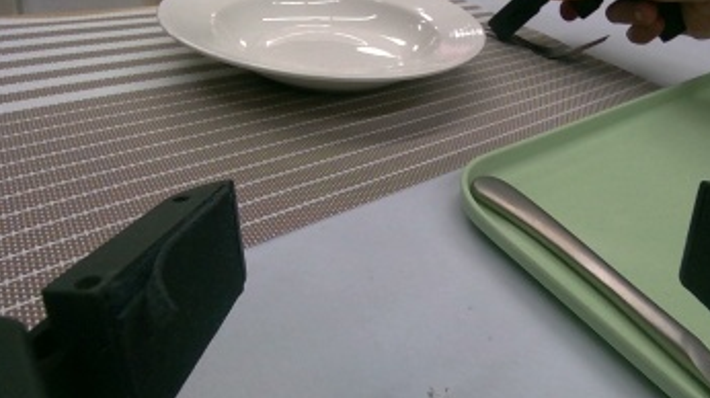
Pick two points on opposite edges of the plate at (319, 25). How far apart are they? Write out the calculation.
Actual size: about 19.9 cm
Edges: (165, 30), (483, 30)
Size in pixels = 483 - 165 = 318 px
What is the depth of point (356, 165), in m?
0.23
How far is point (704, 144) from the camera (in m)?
0.29
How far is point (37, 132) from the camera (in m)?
0.22
